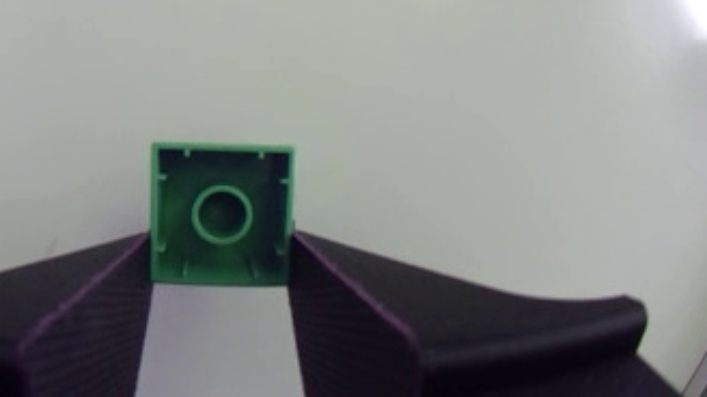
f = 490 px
[INFO] depth of the spot at pixel column 283, row 1: 155 mm
[INFO] Euclidean distance the spot at pixel column 337, row 223 to the spot at pixel column 576, row 208: 106 mm
[INFO] camera range to the spot at pixel column 274, row 22: 155 mm
[INFO] the spot at pixel column 460, row 11 distance from the spot at pixel column 363, row 203: 80 mm
[INFO] the spot at pixel column 363, row 203 depth estimate: 168 mm
[INFO] the spot at pixel column 576, row 208 depth estimate: 196 mm
